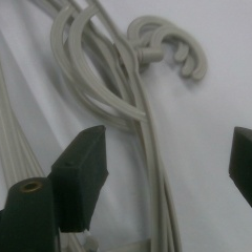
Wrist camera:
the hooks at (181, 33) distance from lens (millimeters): 239
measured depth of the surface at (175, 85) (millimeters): 223
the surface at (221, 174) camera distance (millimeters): 194
